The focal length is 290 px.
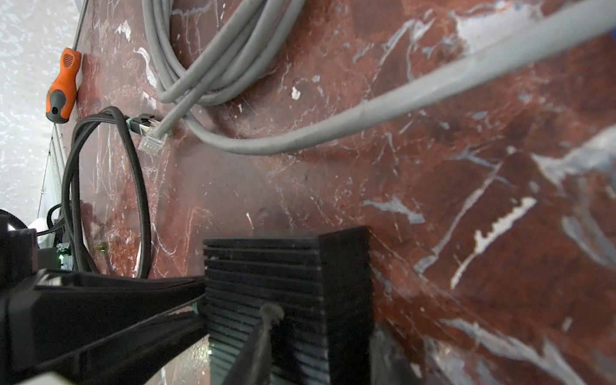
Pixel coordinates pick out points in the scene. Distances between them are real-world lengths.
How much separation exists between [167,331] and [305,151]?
96 mm

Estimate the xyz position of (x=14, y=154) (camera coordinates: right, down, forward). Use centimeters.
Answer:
(-52.8, -6.7, 54.1)

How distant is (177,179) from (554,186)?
0.206 m

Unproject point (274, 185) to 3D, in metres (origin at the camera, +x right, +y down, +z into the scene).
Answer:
(-0.016, -0.004, 0.140)

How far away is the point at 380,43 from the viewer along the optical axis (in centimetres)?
10.2

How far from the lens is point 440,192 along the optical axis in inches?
3.51

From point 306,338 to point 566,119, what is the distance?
0.087m

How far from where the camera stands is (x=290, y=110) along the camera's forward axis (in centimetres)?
13.3

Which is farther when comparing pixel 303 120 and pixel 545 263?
pixel 303 120

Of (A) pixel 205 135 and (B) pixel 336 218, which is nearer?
(B) pixel 336 218

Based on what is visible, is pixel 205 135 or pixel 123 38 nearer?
pixel 205 135

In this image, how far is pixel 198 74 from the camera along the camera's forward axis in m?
0.144

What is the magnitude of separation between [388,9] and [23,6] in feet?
1.969

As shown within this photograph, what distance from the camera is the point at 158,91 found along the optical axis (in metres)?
0.190

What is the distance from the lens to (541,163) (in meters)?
0.072

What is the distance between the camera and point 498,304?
0.261 feet

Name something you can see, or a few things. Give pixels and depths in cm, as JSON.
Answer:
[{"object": "orange-handled screwdriver", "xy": [61, 86], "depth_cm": 41.0}]

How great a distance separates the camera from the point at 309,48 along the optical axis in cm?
12.5
